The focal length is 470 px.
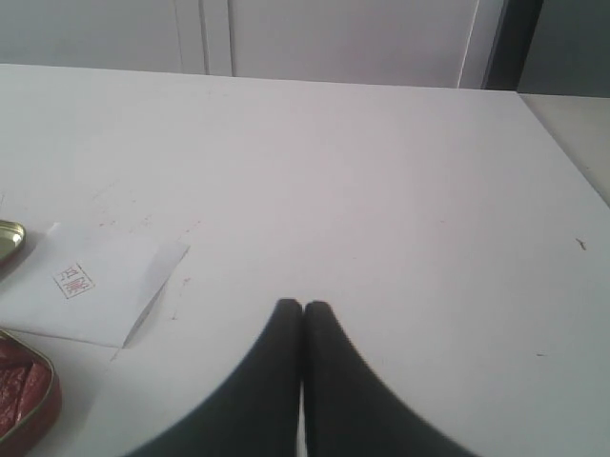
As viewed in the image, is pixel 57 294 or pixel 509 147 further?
pixel 509 147

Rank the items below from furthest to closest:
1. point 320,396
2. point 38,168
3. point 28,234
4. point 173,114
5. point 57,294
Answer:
point 173,114 > point 38,168 > point 28,234 > point 57,294 > point 320,396

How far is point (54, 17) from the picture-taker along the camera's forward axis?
2.566ft

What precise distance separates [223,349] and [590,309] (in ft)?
0.843

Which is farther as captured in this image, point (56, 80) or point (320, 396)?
point (56, 80)

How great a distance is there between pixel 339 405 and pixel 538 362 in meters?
0.281

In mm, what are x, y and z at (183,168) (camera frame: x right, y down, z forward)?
(-124, -39, 488)

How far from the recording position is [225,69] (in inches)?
31.66

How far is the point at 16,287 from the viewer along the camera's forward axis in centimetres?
35.5

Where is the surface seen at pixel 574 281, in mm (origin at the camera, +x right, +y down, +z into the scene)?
(204, 56, 358)

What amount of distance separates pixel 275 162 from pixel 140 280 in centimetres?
19.9

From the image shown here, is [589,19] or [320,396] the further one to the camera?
[589,19]

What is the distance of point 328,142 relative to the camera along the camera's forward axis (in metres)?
0.537

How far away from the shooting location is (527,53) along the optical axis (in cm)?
73.8

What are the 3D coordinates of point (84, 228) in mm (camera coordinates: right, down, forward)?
(-190, 18, 410)

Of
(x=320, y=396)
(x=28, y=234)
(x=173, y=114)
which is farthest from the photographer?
(x=173, y=114)

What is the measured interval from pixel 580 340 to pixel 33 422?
0.333 metres

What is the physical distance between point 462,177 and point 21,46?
0.770 meters

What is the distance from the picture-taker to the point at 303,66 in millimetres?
790

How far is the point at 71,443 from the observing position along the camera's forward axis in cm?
26.1

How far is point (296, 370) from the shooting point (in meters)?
0.085

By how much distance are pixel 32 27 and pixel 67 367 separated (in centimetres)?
70.7

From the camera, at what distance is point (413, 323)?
12.82 inches
